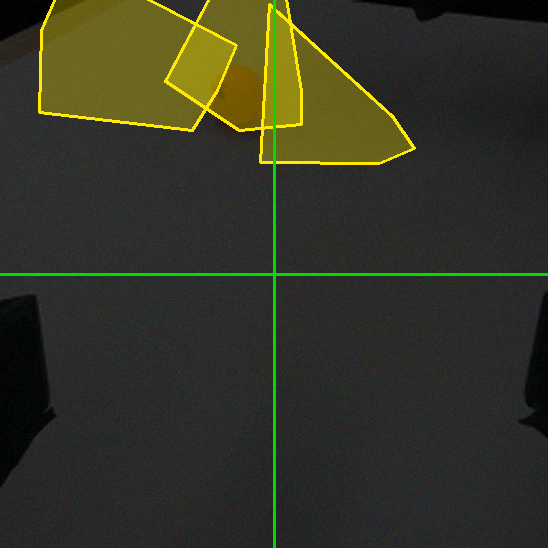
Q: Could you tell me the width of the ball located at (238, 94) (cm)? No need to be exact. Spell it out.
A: Four centimetres
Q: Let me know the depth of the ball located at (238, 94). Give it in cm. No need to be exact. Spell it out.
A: Thirty-four centimetres
